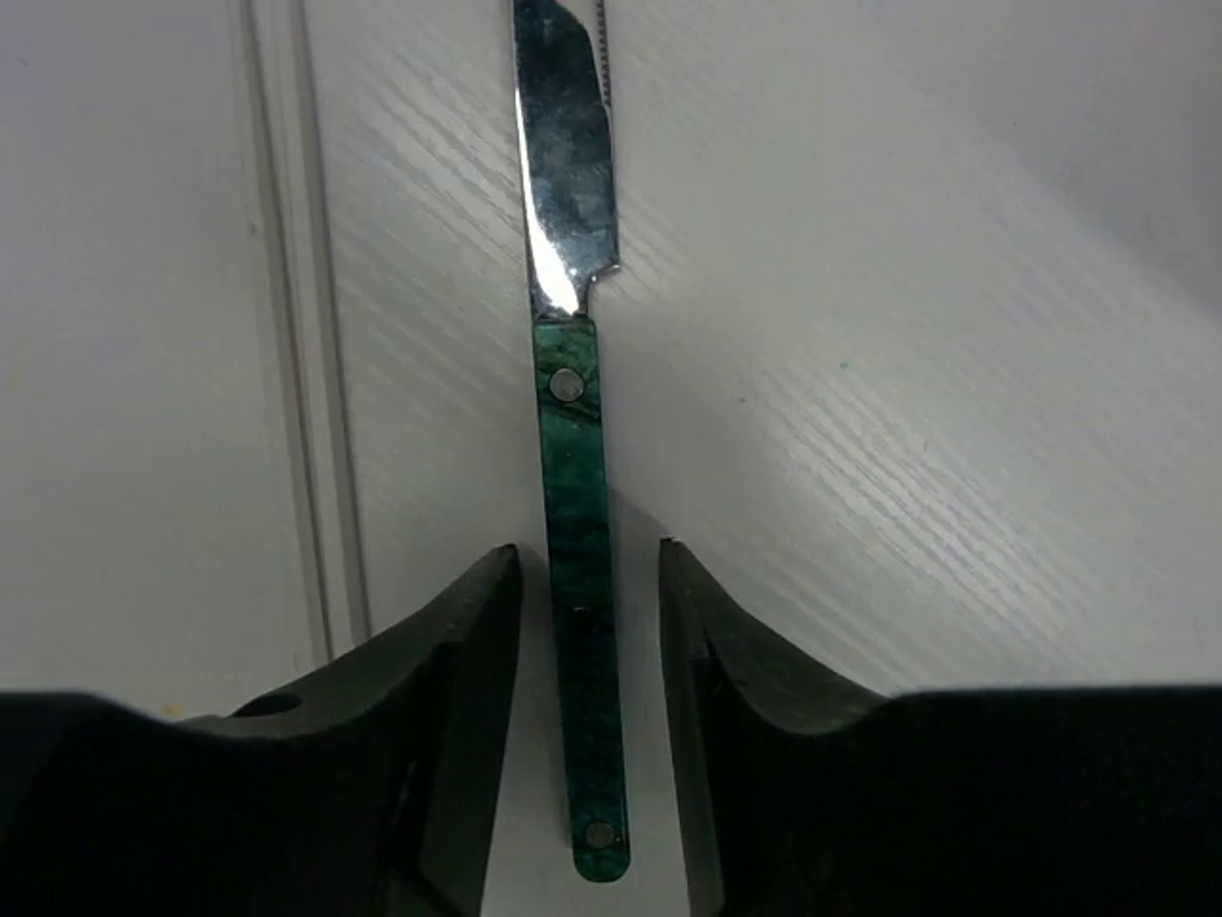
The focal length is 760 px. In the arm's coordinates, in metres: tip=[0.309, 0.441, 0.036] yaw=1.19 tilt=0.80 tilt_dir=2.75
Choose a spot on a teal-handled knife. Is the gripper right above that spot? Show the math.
Teal-handled knife: at (569, 409)
Going straight down, the gripper lands at: (588, 561)
Gap right in the picture ≈ -0.003 m
Gap up in the picture ≈ 0.030 m
Picture right, in the arm's axes = (cos(yaw), sin(yaw)) = (cos(1.19), sin(1.19)) = (0.372, 0.928)
Picture up, in the arm's axes = (-sin(yaw), cos(yaw)) = (-0.928, 0.372)
Move = gap right * picture right + gap up * picture up = -0.003 * (0.372, 0.928) + 0.030 * (-0.928, 0.372) = (-0.029, 0.008) m
New position = tip + move = (0.309, 0.441) + (-0.029, 0.008) = (0.280, 0.449) m
Distance to move = sqrt((-0.029)^2 + 0.008^2) = 0.030 m
Lined up (within 0.02 m)? 0.030 >= 0.02, so no
